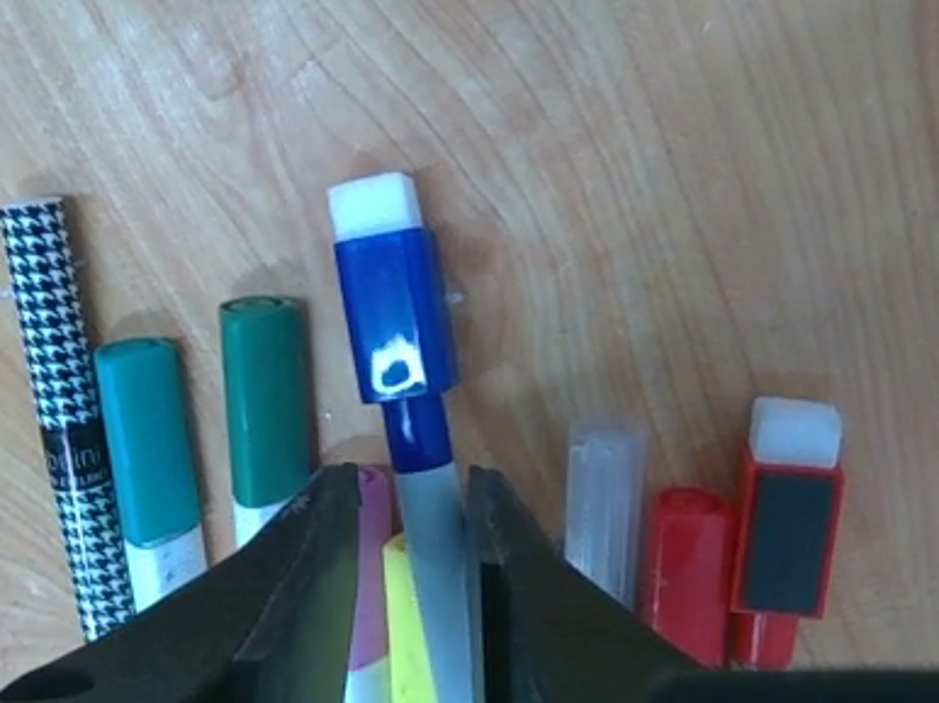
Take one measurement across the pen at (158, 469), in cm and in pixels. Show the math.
Physical size: about 1.2 cm
Edges: (115, 476), (194, 464)
Size in the image = sqrt((194 - 115)^2 + (476 - 464)^2) = 80 px
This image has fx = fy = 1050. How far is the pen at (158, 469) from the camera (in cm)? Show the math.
Depth = focal length * physical size / size in the image = 1050 * 1.2 / 80 = 15.8 cm
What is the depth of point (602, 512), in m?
0.152
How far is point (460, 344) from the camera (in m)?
0.158
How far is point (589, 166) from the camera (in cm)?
14.8
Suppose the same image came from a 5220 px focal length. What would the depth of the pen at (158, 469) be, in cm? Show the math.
Depth = focal length * physical size / size in the image = 5220 * 1.2 / 80 = 78.3 cm
